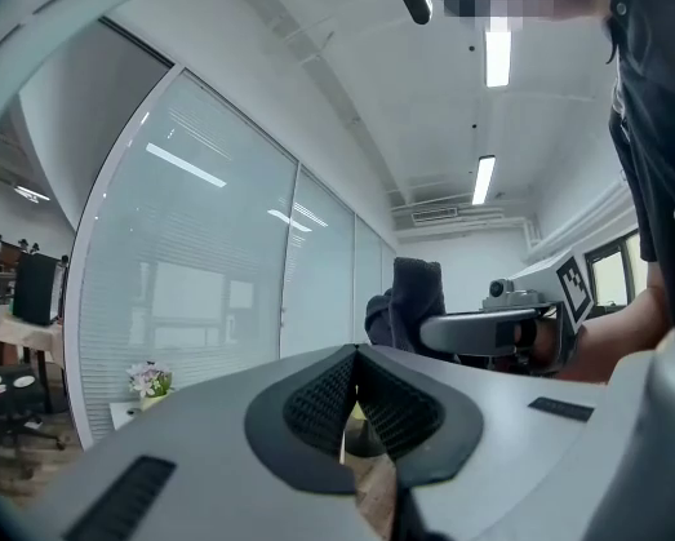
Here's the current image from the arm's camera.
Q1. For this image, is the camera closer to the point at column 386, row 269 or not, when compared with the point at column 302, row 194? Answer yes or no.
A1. No.

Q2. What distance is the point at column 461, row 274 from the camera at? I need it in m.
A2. Roughly 3.29 m.

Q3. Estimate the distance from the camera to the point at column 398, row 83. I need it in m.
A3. Roughly 1.39 m.

